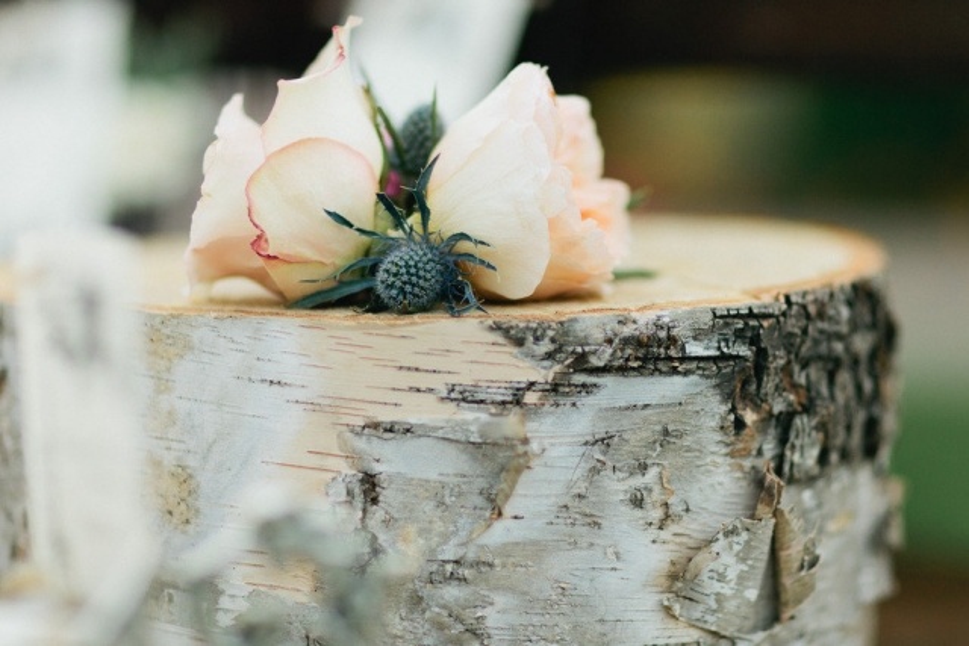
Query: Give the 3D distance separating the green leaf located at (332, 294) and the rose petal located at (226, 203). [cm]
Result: around 3.9 cm
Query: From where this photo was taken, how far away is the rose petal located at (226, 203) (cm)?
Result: around 46.0 cm
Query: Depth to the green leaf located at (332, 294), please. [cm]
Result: around 46.4 cm
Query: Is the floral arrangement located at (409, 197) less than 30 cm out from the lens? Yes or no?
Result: no
